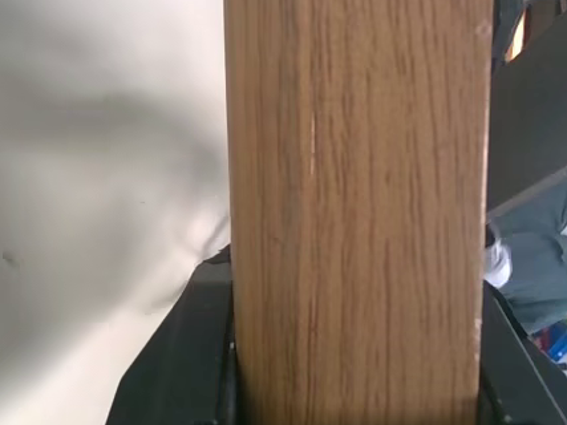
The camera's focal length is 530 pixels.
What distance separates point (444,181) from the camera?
~0.059 m.

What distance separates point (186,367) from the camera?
~0.063 m.

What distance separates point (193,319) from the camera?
~0.071 m.

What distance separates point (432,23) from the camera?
~0.059 m.

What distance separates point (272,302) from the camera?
~0.060 m.

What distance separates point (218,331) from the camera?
~0.068 m.

